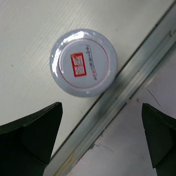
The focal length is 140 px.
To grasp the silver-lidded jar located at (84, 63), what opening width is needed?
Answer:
Roughly 0.060m.
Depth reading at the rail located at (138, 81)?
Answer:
About 0.228m.
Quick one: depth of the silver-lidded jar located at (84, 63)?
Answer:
I'd estimate 0.127m.
